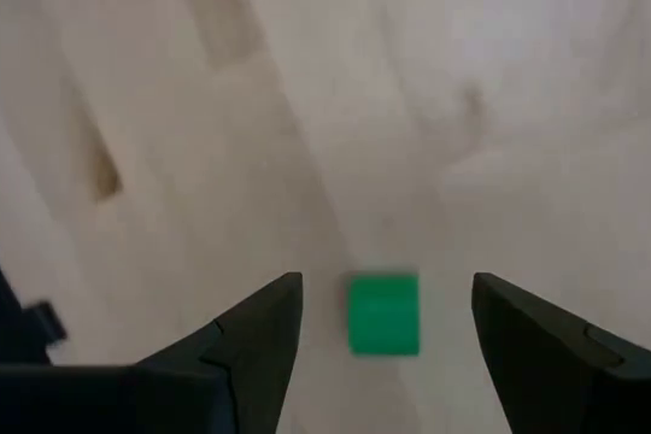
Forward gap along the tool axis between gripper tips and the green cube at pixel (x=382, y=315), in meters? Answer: 0.047
